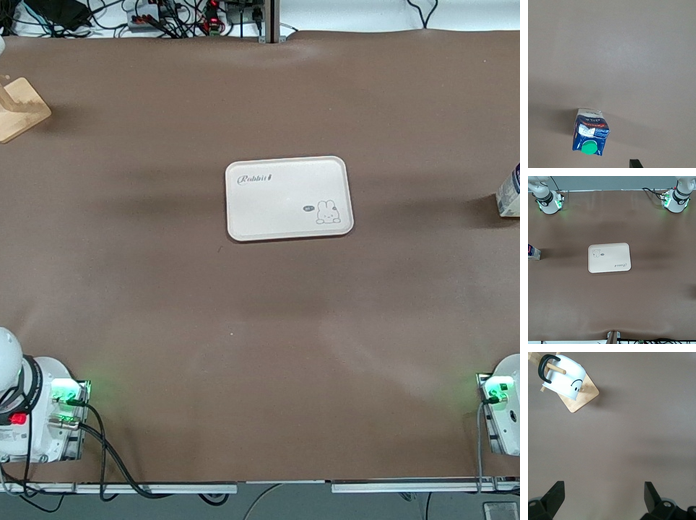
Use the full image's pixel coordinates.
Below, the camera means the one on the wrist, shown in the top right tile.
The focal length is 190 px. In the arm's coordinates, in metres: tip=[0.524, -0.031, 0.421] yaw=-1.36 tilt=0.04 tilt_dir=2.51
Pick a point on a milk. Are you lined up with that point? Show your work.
Milk: pixel (589, 135)
Spot straight below the gripper: (586, 94)
Error right in the image ≈ 0.011 m
Error up in the image ≈ -0.058 m
Image right, in the arm's axes = (cos(yaw), sin(yaw)) = (cos(-1.36), sin(-1.36)) = (0.209, -0.978)
Image up, in the arm's axes = (-sin(yaw), cos(yaw)) = (0.978, 0.209)
Move = error right × image right + error up × image up = 0.011 × (0.209, -0.978) + (-0.058) × (0.978, 0.209) = (-0.054, -0.023) m
Goal = tip + move = (0.524, -0.031) + (-0.054, -0.023) = (0.470, -0.054) m
Distance to move = √((-0.054)² + (-0.023)²) = 0.059 m
Lined up (within 0.02 m)? 0.059 ≥ 0.02, so no
